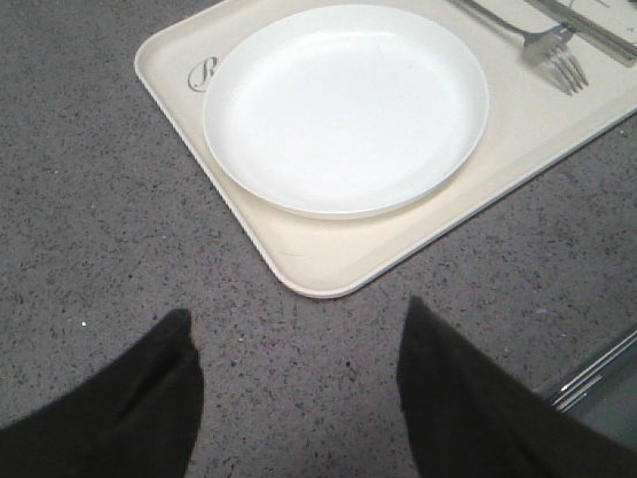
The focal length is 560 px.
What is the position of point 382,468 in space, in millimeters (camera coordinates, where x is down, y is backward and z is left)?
(105, -264, -29)

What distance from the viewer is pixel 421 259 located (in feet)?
1.045

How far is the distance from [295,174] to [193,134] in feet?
0.271

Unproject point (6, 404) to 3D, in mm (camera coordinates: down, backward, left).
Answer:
(87, -297, 164)

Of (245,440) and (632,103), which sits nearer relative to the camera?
(245,440)

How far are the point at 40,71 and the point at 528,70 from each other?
366 millimetres

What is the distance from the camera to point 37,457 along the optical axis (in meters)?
0.066

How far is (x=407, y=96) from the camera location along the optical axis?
1.244 ft

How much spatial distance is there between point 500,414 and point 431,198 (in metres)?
0.265

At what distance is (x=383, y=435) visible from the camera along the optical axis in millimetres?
271

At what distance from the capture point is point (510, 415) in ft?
0.261

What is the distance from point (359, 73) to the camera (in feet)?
1.295

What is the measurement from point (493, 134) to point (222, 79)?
0.185 m

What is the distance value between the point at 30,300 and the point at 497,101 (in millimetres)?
316

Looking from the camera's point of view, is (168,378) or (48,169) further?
(48,169)

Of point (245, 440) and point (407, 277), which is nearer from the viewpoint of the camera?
point (245, 440)

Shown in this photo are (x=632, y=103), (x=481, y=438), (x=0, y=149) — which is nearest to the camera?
(x=481, y=438)

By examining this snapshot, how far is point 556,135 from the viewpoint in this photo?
1.156ft

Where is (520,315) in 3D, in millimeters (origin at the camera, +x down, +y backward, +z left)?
(40, -296, -104)

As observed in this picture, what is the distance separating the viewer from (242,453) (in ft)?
0.894

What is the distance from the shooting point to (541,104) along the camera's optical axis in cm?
36.7

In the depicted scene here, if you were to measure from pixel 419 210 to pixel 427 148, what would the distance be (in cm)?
4.6

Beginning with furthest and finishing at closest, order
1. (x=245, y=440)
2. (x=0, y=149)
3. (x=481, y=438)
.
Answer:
(x=0, y=149)
(x=245, y=440)
(x=481, y=438)
